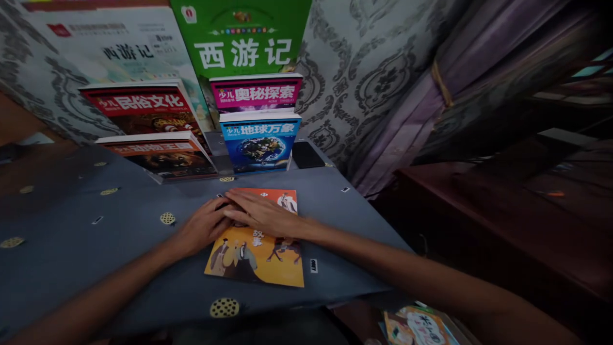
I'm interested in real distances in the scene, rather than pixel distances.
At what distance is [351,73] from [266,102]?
502 mm

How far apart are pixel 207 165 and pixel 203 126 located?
11.9 cm

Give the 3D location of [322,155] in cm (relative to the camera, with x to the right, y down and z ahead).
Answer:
(4.6, -7.4, 53.6)

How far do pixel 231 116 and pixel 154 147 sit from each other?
6.14 inches

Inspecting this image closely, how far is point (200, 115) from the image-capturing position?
274mm

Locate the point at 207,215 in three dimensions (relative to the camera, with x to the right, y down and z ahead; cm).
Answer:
(-16.5, 10.0, 22.5)

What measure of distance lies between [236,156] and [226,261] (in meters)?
0.263

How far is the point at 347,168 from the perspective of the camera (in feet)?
3.797

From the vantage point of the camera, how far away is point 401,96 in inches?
31.35

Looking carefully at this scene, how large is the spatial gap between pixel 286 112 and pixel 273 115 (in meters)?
0.032

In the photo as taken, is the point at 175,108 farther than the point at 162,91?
Yes

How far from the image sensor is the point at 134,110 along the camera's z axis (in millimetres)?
181

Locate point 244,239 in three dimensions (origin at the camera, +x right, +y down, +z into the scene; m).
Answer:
(-0.106, 0.157, 0.251)

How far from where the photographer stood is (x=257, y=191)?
1.104 ft

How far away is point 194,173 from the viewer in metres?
0.336

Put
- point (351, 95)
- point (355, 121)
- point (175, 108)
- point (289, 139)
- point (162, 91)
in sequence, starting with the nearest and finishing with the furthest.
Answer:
1. point (162, 91)
2. point (175, 108)
3. point (289, 139)
4. point (351, 95)
5. point (355, 121)

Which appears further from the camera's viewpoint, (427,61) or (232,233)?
(427,61)

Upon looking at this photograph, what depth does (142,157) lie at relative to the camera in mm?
216

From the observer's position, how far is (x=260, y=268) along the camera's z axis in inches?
8.83

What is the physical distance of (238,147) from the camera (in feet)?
0.992

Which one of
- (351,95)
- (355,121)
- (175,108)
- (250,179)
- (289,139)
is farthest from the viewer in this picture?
(355,121)

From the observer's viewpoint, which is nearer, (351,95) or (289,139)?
(289,139)

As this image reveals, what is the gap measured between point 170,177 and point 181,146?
194 mm
